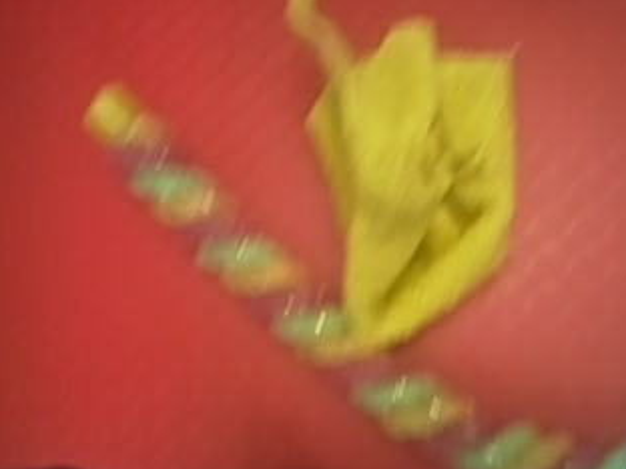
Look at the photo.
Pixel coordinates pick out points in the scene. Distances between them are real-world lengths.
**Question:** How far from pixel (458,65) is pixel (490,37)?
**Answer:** Approximately 0.023m

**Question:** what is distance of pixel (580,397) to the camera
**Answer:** Approximately 0.183m

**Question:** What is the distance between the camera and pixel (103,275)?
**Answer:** Approximately 0.218m

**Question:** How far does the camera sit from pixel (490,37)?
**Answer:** Approximately 0.203m

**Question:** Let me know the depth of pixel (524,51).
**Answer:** Approximately 0.200m

